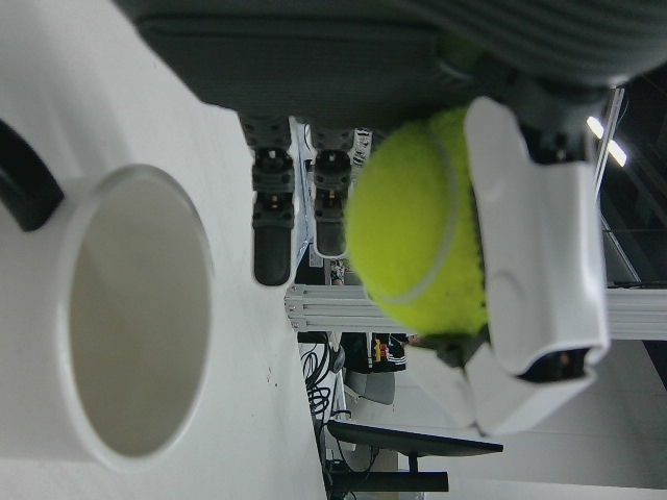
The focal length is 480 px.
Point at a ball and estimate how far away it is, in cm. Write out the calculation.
Location: (417, 224)
Endpoints: (401, 127), (421, 335)
Size in the image = sqrt((421 - 401)^2 + (335 - 127)^2) = 209 px
Actual size ≈ 4.3 cm
Distance from the camera = focal length * actual size / size in the image = 480 * 4.3 / 209 = 9.9 cm
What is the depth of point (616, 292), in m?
0.600
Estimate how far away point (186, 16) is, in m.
0.077
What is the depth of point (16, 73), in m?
0.209
